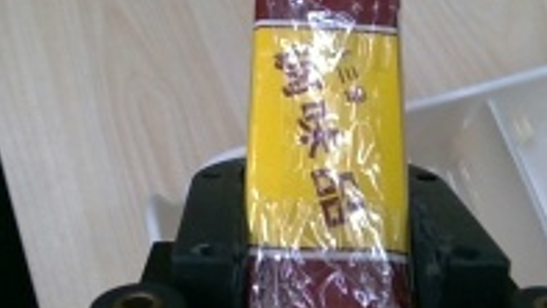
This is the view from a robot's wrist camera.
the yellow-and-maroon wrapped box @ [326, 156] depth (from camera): 8.8 cm.
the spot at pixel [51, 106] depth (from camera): 27.9 cm.
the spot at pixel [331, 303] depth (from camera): 8.1 cm.
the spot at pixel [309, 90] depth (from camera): 9.1 cm.
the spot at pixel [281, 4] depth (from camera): 9.5 cm.
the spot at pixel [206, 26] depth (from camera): 28.8 cm.
